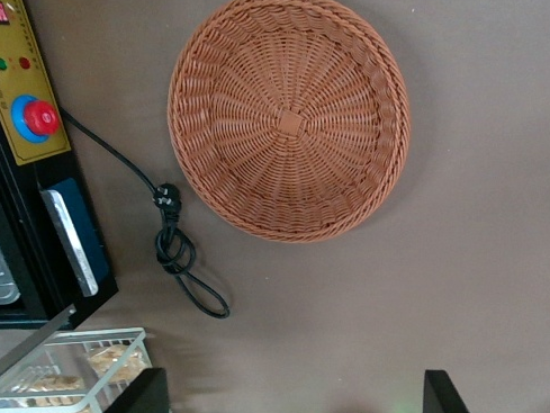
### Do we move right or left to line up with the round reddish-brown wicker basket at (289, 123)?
The answer is left.

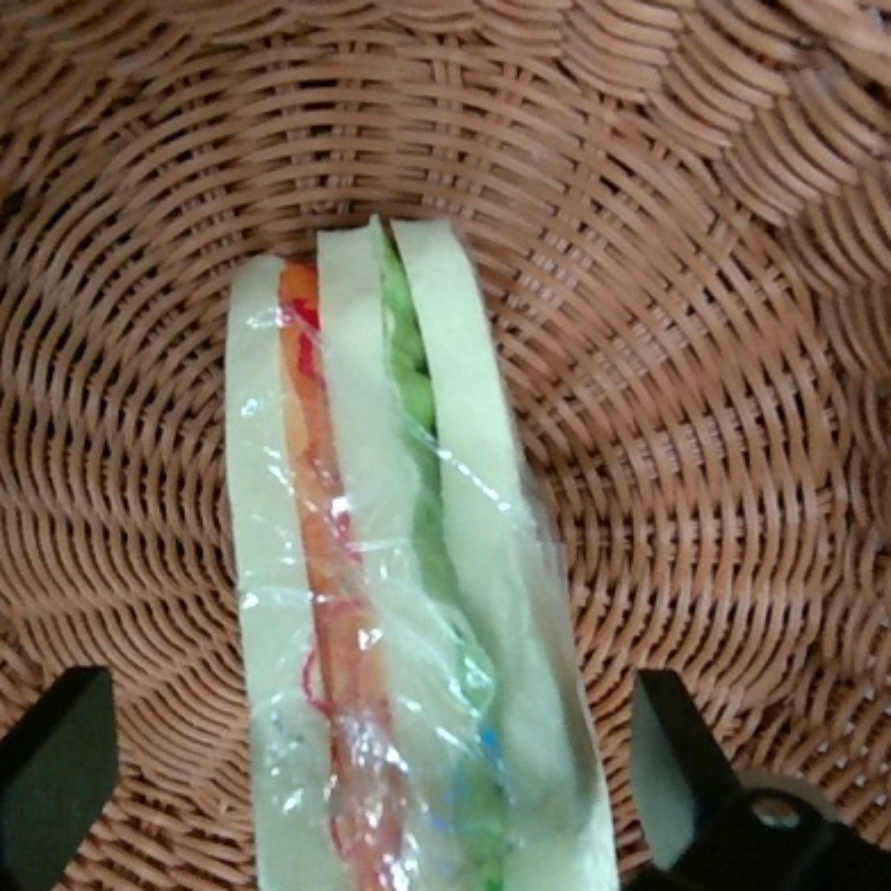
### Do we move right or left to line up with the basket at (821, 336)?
The answer is right.

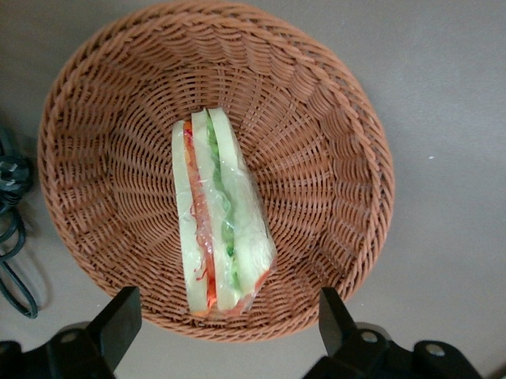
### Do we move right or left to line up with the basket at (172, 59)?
The answer is left.

